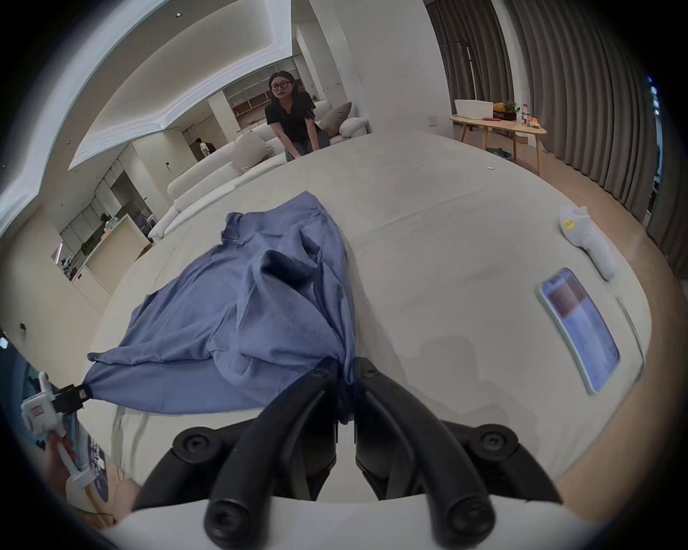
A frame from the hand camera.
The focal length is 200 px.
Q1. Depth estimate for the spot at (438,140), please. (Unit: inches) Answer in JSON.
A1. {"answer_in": 20.8}

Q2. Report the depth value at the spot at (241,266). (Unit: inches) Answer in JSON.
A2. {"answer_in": 10.7}

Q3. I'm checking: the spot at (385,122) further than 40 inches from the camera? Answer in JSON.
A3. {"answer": true}

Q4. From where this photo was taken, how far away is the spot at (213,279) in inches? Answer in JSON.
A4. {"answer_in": 11.4}

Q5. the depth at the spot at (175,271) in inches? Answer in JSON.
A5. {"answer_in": 17.8}

